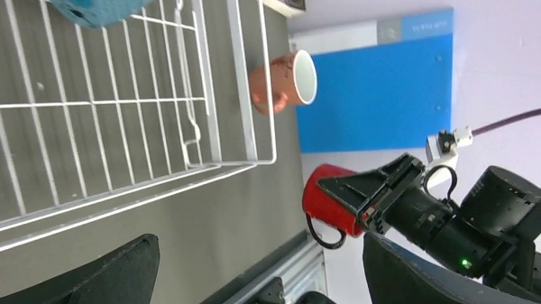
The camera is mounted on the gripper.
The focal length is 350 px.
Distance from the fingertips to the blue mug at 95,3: 25.6 centimetres.
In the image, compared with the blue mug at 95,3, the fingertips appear lower.
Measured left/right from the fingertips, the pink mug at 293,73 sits 4.9 centimetres to the right.
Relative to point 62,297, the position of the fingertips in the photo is higher.
